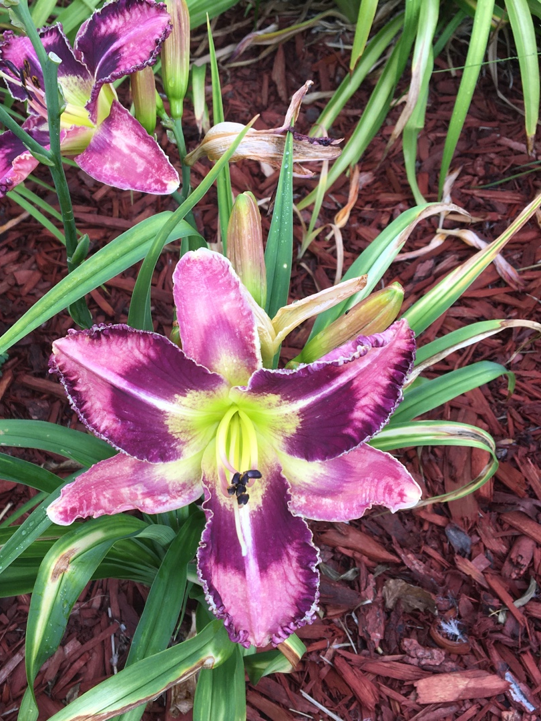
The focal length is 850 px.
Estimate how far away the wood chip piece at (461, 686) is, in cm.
45.6
